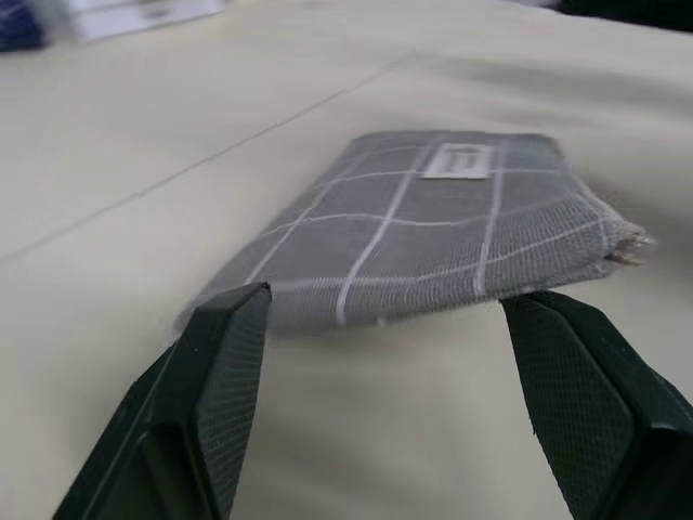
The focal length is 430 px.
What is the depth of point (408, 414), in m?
0.127
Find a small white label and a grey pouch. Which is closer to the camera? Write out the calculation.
Small white label: at (456, 161), depth: about 21.0 cm
Grey pouch: at (434, 221), depth: about 14.9 cm
Compare the depths: 14.9 < 21.0
Closer to the camera: grey pouch
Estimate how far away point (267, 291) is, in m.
0.100
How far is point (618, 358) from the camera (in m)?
0.066
